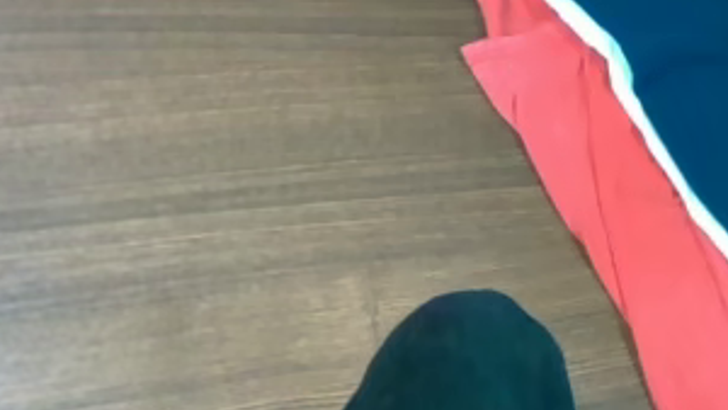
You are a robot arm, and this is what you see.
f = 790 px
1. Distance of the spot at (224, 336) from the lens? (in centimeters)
43.8 centimeters
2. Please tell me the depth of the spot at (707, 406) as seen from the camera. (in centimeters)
43.0 centimeters
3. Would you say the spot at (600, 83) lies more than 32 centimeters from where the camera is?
yes
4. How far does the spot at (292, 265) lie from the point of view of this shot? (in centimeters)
45.9 centimeters
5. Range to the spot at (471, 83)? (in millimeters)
530 millimeters
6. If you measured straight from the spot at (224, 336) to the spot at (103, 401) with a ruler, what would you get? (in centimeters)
6.4 centimeters
